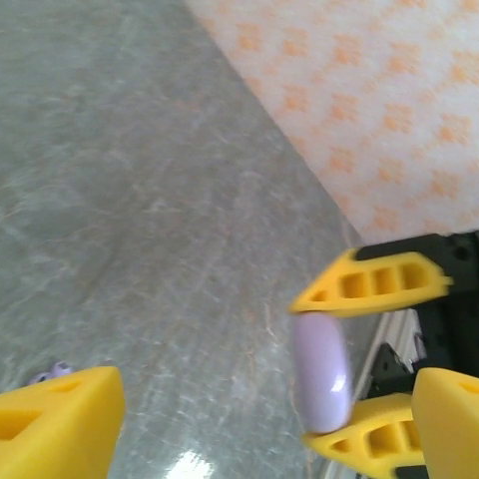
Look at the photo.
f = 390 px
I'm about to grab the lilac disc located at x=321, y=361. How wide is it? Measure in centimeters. It measures about 2.1 centimeters.
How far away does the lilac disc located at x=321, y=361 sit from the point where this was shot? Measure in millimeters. Its depth is about 147 millimeters.
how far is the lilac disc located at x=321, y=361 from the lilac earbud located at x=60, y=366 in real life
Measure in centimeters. It's about 23.0 centimeters.
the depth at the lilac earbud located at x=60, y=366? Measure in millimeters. I'd estimate 291 millimeters.
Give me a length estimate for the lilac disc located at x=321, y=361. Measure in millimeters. 45 millimeters, roughly.
